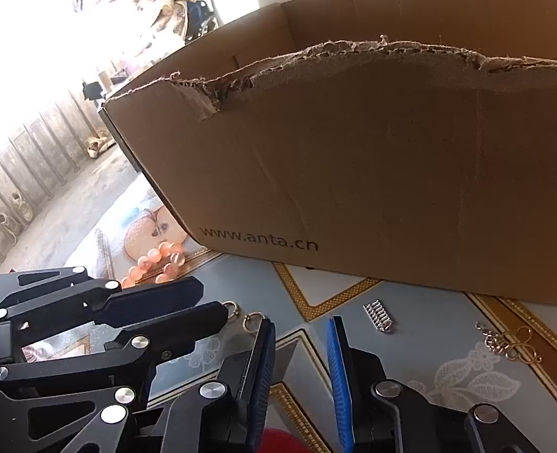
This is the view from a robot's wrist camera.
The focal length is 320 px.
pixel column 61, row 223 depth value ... 1.538m.
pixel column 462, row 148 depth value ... 0.079m.
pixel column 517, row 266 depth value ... 0.101m.
